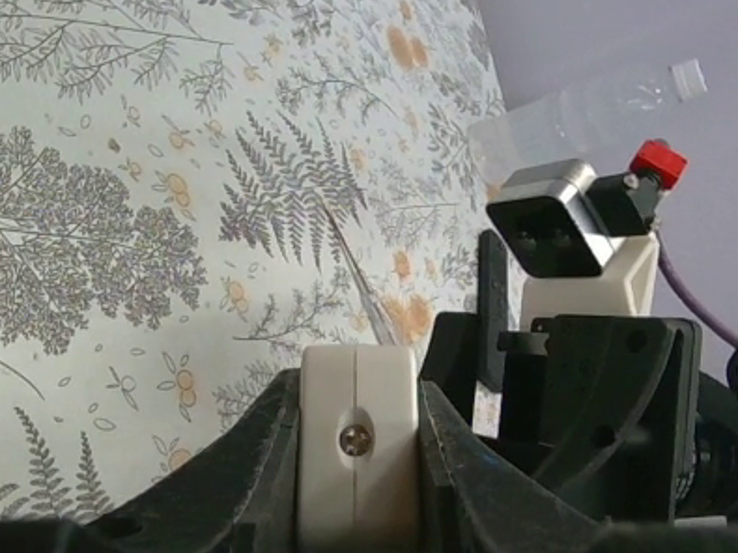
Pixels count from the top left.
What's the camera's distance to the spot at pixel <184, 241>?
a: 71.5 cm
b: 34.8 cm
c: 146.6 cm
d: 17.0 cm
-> b
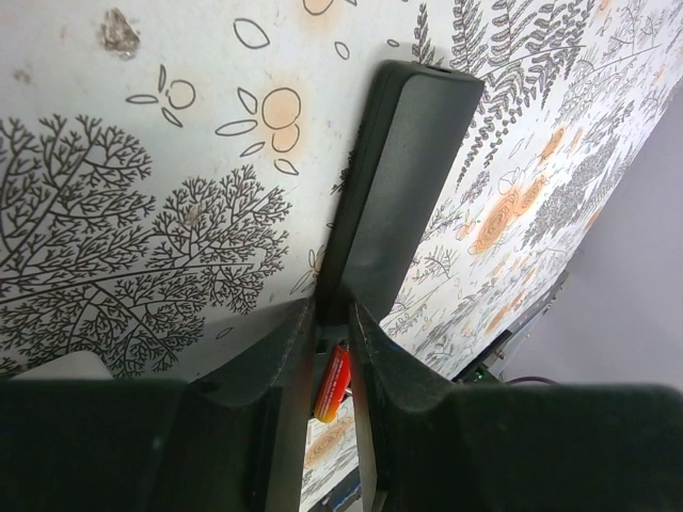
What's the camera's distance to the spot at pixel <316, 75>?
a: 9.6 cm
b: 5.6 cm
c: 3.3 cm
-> a
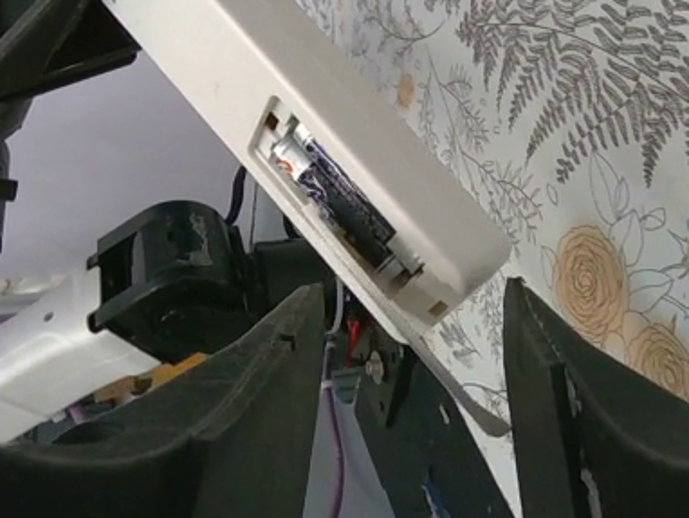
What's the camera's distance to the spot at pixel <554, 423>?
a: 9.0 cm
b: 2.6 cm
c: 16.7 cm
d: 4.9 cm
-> a
